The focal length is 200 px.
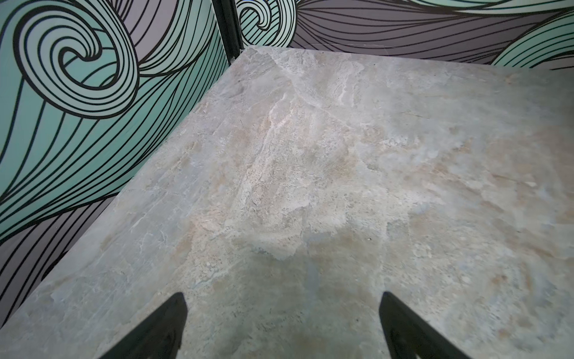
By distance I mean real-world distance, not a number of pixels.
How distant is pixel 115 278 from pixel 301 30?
0.432 meters

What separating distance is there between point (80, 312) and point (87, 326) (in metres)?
0.014

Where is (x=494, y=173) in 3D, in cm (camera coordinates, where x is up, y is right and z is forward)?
(1.0, 20.7, 19.6)

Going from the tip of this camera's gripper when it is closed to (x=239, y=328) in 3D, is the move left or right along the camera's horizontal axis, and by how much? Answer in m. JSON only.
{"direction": "left", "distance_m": 0.029}

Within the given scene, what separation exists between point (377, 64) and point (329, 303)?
333 millimetres

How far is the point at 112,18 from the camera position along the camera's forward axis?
8.93 inches

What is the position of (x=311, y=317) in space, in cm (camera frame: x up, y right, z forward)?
(-8.8, 2.1, 14.3)

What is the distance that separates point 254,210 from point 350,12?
34.7cm

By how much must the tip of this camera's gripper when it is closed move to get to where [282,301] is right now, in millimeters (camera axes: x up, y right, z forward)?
(-30, 0, 56)

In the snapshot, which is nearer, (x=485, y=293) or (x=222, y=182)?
(x=485, y=293)

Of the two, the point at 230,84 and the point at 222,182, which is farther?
the point at 230,84

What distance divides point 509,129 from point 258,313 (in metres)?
0.319

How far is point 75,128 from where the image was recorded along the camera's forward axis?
0.215 meters

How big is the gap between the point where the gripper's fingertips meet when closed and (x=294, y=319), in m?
0.062

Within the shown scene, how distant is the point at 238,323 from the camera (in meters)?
0.144

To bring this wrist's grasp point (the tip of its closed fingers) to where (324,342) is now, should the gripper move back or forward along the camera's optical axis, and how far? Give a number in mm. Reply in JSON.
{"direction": "forward", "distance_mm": 40}

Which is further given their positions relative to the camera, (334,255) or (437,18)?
(437,18)

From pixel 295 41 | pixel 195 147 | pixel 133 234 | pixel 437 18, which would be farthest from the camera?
pixel 295 41

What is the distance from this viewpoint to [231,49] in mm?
417

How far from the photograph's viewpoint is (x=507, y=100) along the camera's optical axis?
0.253 meters

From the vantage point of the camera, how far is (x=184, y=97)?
343mm

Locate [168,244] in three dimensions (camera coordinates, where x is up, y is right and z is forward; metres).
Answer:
(-0.050, -0.103, 0.181)

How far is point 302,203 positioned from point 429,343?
5.36 inches

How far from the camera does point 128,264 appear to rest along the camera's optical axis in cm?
17.3

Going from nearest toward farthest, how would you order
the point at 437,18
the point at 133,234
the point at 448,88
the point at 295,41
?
the point at 133,234 < the point at 448,88 < the point at 437,18 < the point at 295,41

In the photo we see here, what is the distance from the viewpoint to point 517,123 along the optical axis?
0.757 feet

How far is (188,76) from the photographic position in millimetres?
343
